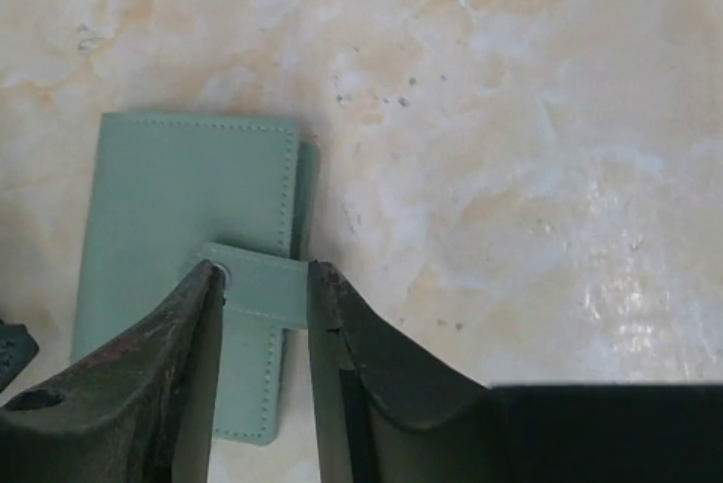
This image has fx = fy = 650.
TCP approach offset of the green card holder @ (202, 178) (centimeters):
6
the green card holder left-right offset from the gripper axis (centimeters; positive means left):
2
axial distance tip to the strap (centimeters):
3
